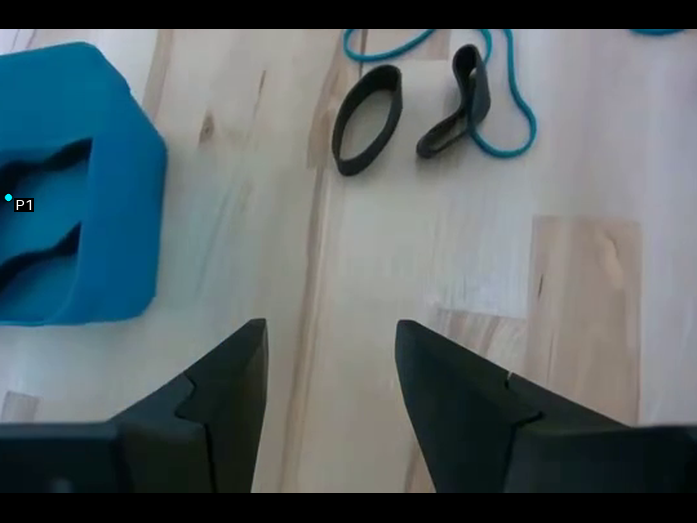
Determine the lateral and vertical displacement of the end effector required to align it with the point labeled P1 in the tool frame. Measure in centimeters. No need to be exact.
left: 19 cm; up: 1 cm
